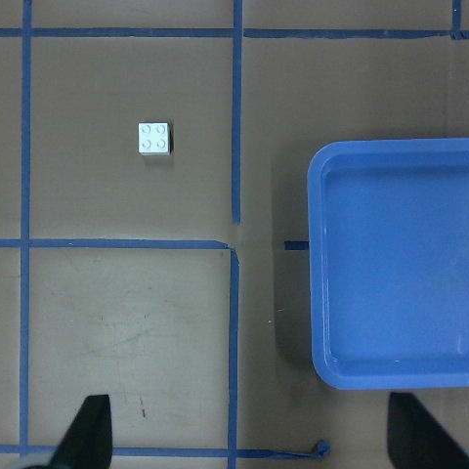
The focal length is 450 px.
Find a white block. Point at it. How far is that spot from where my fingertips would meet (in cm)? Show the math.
Where the fingertips would meet: at (251, 398), depth ≈ 16.0 cm
White block: at (153, 134), depth ≈ 50.4 cm
Ahead = object depth - fingertip depth = 50.4 - 16.0 = 34.4 cm
Right of the fingertips ≈ -8.4 cm
Down from the fingertips ≈ -17.0 cm
Distance = √(ahead² + right² + down²) = √(34.4² + (-8.4)² + (-17.0)²) = 39.3 cm
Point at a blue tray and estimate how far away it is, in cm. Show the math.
Pixel: (419, 220)
Edge pixels: (416, 139), (423, 386)
Apparent span = √((423 - 416)² + (386 - 139)²) = 247 px
Actual span ≈ 26.2 cm
Distance from the camera = focal length · actual span / apparent span = 450 · 26.2 / 247 = 47.7 cm
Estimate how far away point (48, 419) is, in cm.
52.4
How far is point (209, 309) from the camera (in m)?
0.519
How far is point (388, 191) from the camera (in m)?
0.508
